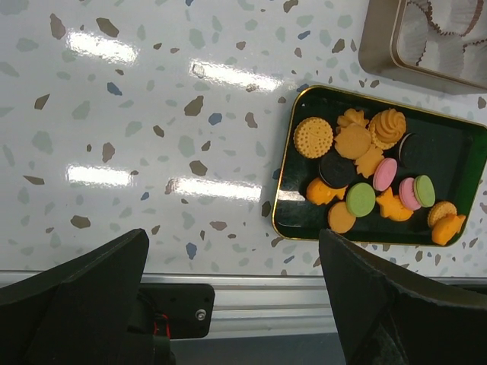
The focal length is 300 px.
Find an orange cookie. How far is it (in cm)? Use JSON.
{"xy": [352, 142], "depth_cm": 34.3}
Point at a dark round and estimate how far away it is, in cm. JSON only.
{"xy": [337, 169], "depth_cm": 34.9}
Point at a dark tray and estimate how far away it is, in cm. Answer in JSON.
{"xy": [455, 142], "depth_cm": 42.3}
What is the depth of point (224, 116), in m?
0.326
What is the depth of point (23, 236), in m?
0.297
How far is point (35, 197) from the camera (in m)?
0.292
